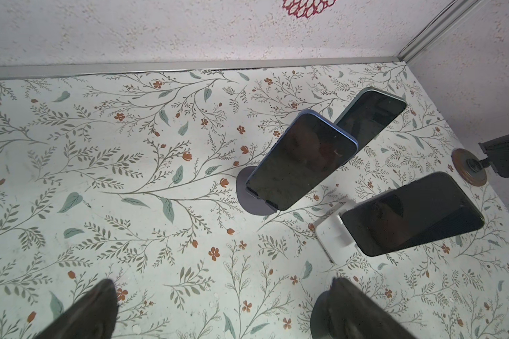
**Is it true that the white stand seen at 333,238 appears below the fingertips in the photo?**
no

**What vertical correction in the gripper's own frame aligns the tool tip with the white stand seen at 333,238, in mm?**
down by 192

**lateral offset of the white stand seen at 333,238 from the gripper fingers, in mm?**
right by 182

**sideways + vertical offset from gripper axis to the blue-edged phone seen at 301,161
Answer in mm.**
right by 91, then down by 33

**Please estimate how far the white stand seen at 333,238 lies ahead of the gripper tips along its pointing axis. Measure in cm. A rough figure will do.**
22

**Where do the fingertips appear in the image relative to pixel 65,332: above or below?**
above

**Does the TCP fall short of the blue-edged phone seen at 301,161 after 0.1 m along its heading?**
yes

